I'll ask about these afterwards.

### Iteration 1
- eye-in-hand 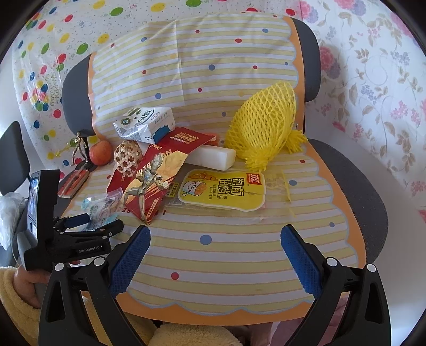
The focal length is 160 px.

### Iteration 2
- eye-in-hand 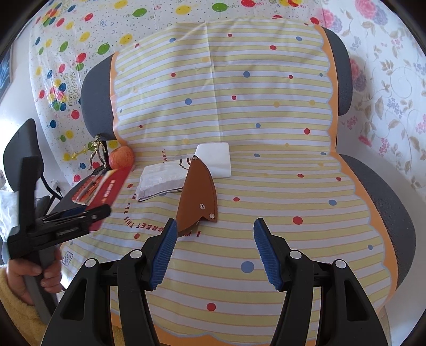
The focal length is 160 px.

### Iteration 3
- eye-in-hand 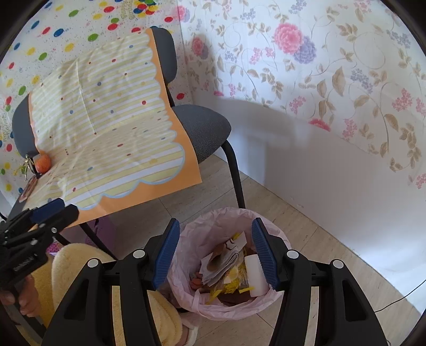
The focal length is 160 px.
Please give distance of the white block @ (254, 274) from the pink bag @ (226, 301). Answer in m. 0.103
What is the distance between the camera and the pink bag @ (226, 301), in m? 0.318
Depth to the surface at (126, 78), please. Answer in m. 0.419
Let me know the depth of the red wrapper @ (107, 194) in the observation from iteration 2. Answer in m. 0.221
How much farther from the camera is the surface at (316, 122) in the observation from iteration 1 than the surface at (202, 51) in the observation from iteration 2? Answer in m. 0.349
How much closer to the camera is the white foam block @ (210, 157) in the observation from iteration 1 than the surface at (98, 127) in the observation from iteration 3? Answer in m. 0.193
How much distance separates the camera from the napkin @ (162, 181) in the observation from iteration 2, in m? 0.302
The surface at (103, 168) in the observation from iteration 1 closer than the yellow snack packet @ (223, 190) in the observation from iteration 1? no
